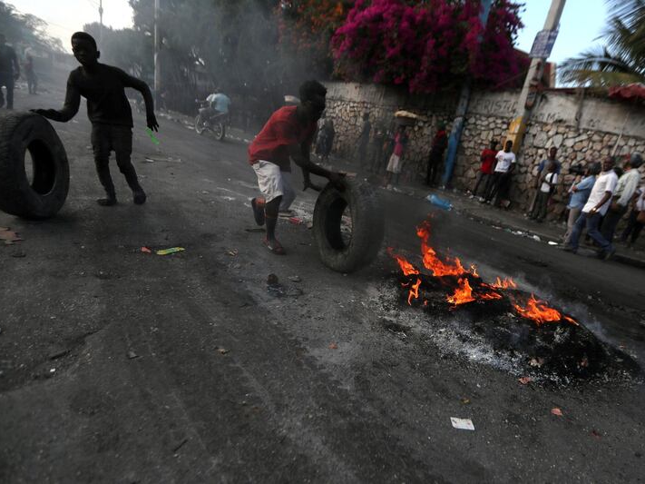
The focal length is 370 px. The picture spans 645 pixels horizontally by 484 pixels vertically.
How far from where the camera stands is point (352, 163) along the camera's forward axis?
56.4ft

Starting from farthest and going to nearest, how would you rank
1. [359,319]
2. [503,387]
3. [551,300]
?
[551,300]
[359,319]
[503,387]

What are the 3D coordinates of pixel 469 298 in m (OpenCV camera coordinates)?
(1.57, 0.60, 3.99)

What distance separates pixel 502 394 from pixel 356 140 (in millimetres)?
15922

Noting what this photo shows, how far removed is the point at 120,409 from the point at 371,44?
1404 centimetres

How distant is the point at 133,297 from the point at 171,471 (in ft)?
5.74

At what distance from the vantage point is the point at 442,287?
4.21 meters

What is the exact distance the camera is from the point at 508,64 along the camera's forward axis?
12.4 metres

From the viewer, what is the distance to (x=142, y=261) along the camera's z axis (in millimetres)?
3825

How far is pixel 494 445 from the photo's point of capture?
223cm

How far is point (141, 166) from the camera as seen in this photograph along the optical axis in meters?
7.90

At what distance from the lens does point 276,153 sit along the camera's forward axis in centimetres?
444

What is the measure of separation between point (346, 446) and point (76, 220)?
4.17 metres

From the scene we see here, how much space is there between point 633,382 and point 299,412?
295cm

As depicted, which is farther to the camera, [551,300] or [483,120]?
[483,120]

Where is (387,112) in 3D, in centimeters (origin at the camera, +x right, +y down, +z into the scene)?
(278, -551, 1587)

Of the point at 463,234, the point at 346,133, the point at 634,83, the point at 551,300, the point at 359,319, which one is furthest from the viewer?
the point at 346,133

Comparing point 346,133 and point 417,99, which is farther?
point 346,133

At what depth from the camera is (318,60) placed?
18.2 m

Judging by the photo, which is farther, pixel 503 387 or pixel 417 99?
pixel 417 99

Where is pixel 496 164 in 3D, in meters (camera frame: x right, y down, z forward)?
(5.31, -2.35, 11.37)

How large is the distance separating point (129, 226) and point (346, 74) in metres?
14.2

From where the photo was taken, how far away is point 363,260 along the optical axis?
411 centimetres
